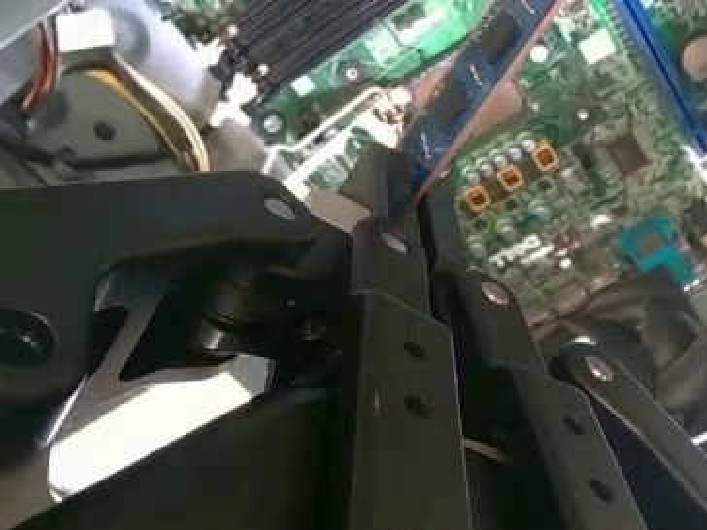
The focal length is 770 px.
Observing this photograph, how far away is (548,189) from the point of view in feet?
1.196

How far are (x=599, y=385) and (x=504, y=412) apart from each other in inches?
0.94

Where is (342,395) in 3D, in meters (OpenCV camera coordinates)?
(-0.001, 0.014, 0.084)

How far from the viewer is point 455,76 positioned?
0.510 ft

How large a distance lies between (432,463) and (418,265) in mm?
44

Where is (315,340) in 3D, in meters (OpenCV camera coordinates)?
(-0.005, 0.011, 0.111)

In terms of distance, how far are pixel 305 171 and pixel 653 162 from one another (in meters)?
0.163

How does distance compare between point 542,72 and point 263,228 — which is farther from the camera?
point 542,72

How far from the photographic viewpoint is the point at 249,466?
0.245 feet

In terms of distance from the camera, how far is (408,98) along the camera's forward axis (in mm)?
339

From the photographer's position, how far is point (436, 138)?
0.152m

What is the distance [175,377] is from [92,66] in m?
0.263

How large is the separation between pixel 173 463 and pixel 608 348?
27.1 centimetres

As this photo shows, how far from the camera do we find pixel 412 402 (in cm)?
8.4

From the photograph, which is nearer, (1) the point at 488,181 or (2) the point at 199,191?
(2) the point at 199,191

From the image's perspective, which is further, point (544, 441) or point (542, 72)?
point (542, 72)

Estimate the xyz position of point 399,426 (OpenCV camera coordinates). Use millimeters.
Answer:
(5, 16, 78)

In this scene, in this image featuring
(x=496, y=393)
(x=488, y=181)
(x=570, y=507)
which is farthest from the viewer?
(x=488, y=181)

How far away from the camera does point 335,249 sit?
4.56 inches

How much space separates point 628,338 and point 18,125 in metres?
0.254

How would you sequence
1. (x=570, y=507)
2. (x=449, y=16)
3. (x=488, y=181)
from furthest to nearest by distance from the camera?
1. (x=488, y=181)
2. (x=449, y=16)
3. (x=570, y=507)

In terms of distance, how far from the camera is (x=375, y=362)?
8.6cm

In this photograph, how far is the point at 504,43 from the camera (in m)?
0.144
